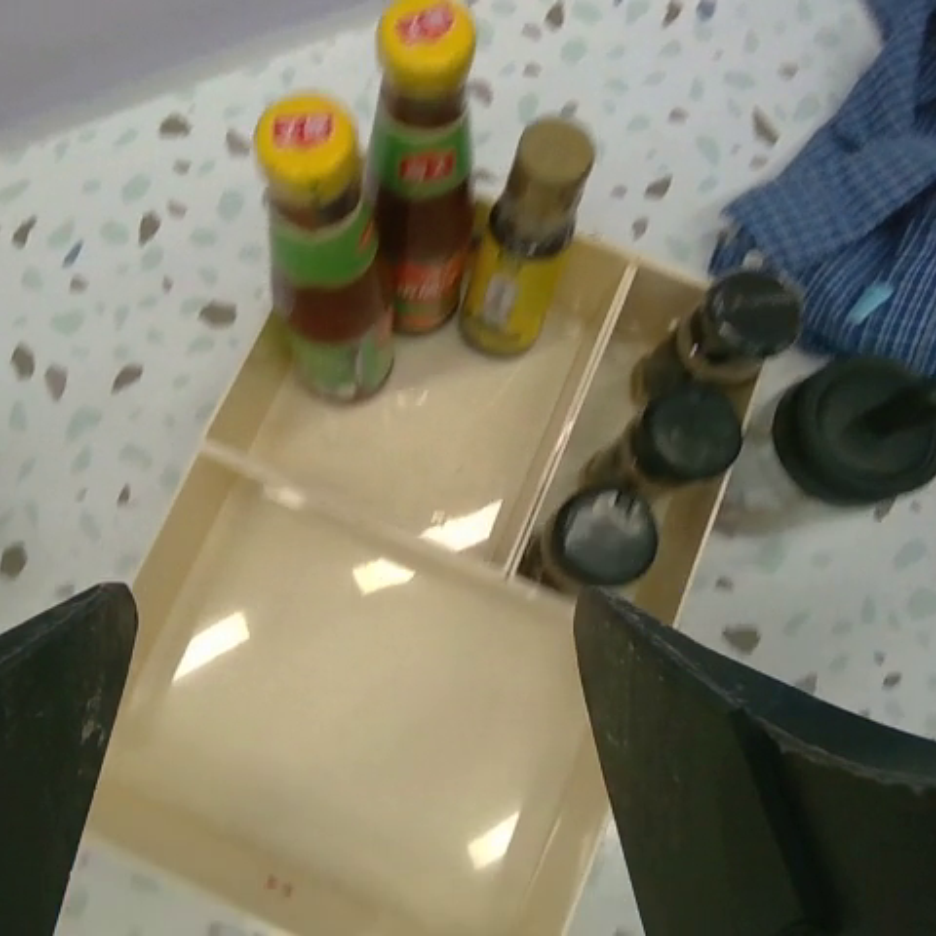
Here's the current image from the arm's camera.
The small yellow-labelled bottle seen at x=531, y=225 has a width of 3.5 cm.
